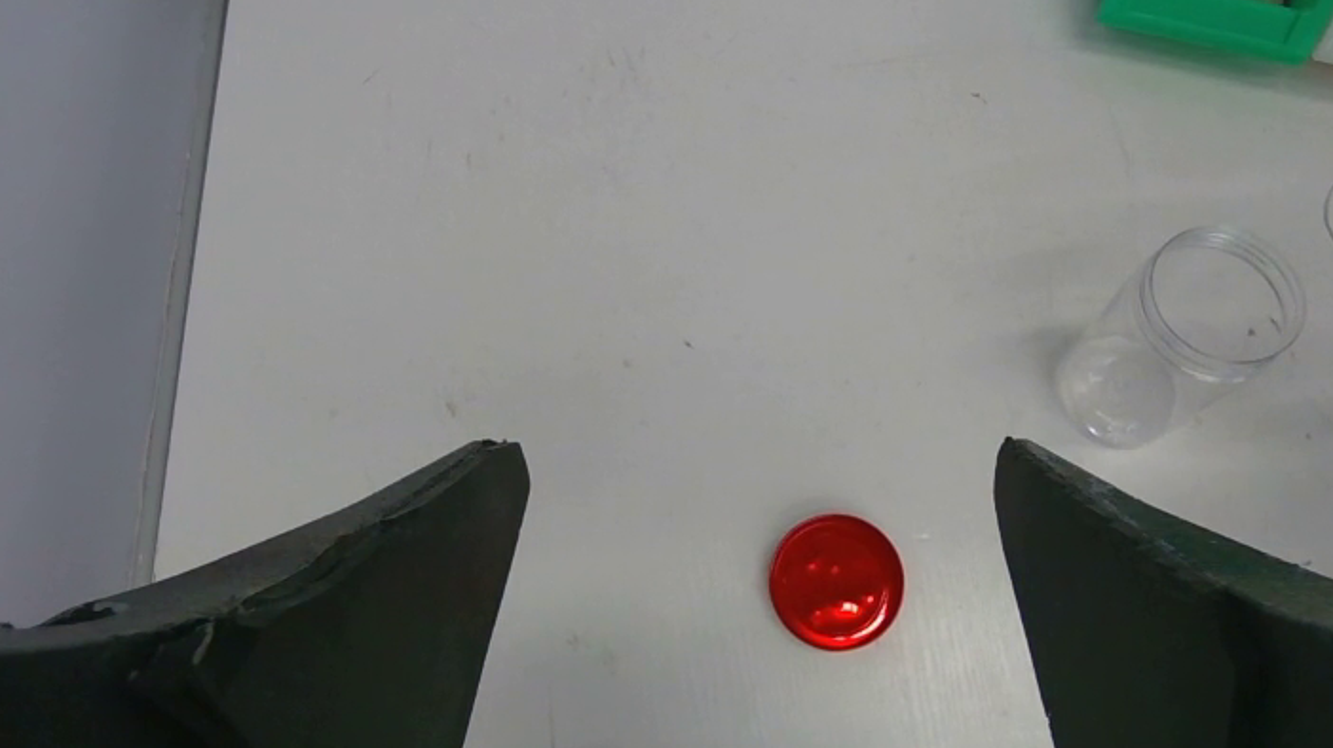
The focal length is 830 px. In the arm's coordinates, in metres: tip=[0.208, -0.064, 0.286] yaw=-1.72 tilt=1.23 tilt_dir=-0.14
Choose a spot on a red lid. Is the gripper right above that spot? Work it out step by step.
Red lid: pixel (838, 566)
Going straight down, the gripper lands at: (785, 587)
Gap right in the image: about 0.026 m
Gap up in the image: about 0.009 m
Image right, in the arm's axes = (cos(yaw), sin(yaw)) = (cos(-1.72), sin(-1.72)) = (-0.149, -0.989)
Image up, in the arm's axes = (-sin(yaw), cos(yaw)) = (0.989, -0.149)
Move = gap right * image right + gap up * image up = 0.026 * (-0.149, -0.989) + 0.009 * (0.989, -0.149) = (0.005, -0.027) m
Goal = tip + move = (0.208, -0.064) + (0.005, -0.027) = (0.213, -0.091) m
Length of the move = sqrt(0.005^2 + (-0.027)^2) = 0.027 m
Lined up (within 0.02 m)? 0.027 >= 0.02, so no
